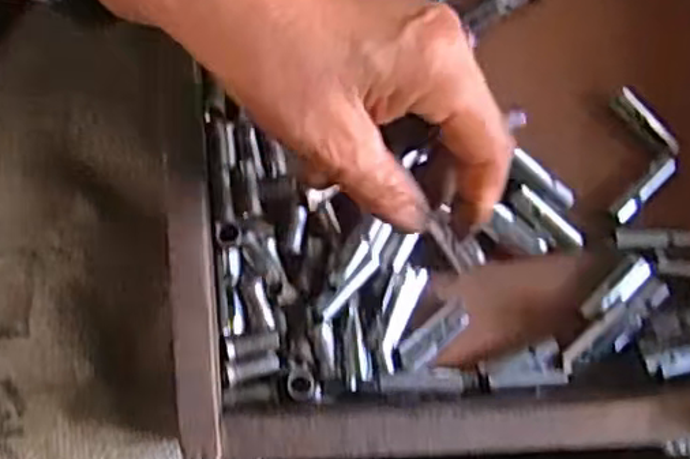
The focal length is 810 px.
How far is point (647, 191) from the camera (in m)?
0.368
